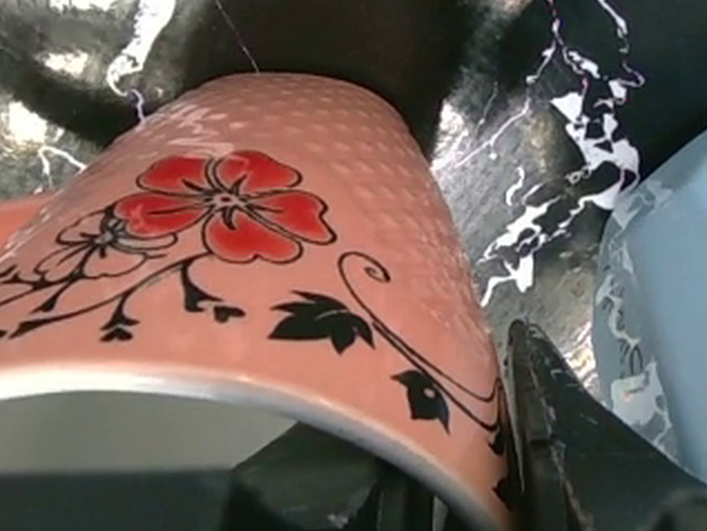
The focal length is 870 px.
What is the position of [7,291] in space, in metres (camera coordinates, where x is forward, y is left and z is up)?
(0.090, 0.033, -0.002)

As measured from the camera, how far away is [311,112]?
0.137m

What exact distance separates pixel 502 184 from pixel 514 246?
1.7 cm

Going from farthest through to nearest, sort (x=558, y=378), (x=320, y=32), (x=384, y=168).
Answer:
1. (x=320, y=32)
2. (x=384, y=168)
3. (x=558, y=378)

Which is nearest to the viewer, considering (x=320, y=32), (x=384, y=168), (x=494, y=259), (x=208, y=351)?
(x=208, y=351)

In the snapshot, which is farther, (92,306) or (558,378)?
(558,378)

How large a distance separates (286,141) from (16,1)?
0.078 m

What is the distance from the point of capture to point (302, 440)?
89mm

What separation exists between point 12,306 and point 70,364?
13 mm

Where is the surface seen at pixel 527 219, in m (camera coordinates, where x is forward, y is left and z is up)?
(0.192, -0.039, 0.010)

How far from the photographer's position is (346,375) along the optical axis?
0.082 meters

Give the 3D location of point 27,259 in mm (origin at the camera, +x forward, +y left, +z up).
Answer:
(95, 33, 1)

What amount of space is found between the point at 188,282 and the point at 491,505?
0.124ft

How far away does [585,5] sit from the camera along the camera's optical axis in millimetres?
163

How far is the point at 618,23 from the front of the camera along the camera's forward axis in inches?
6.49

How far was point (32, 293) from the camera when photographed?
0.288 ft

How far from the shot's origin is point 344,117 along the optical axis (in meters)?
0.143

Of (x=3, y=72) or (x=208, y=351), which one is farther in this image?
(x=3, y=72)

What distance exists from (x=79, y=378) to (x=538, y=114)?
0.124 m

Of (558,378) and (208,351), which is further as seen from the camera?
(558,378)

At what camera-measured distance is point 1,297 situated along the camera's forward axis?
9.0 cm

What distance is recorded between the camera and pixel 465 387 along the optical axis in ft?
0.317

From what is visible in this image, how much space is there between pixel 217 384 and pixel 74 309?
16mm
